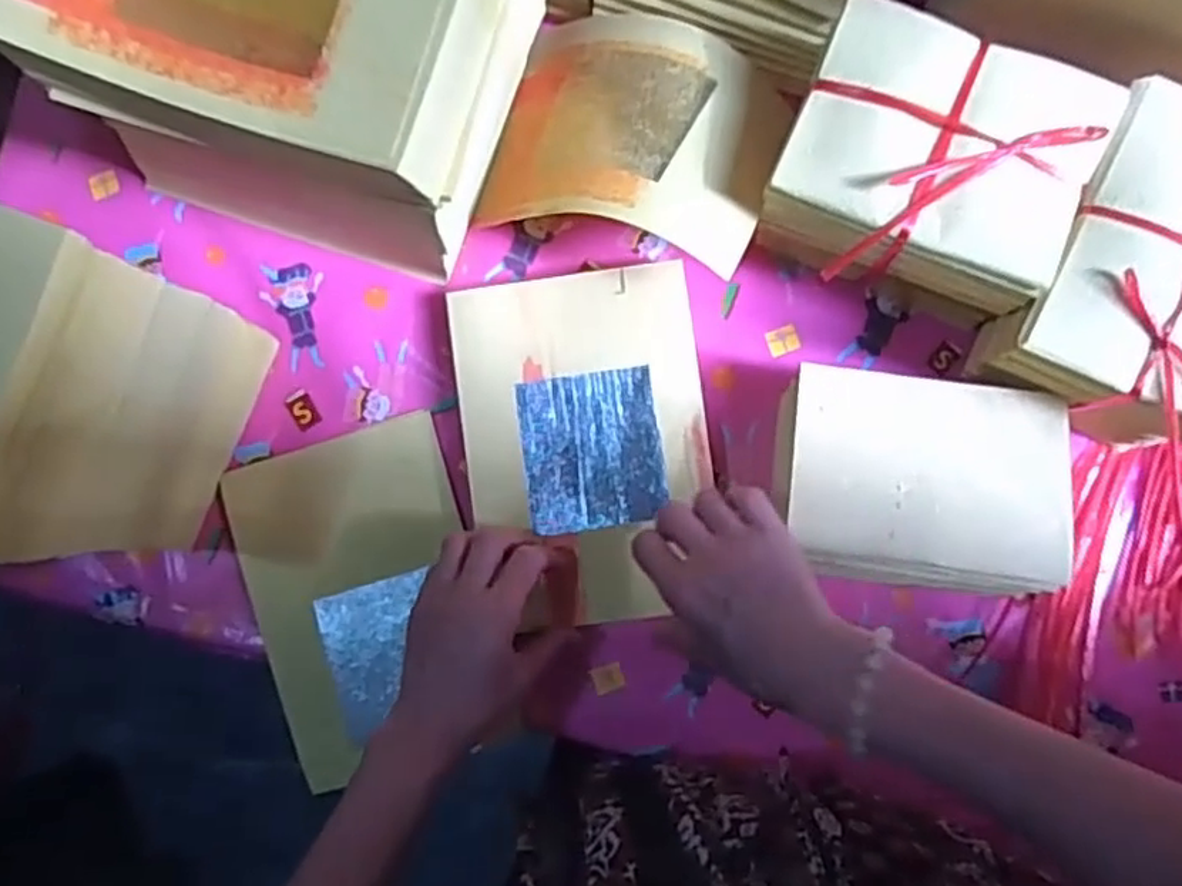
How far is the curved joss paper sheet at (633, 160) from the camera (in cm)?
54.6
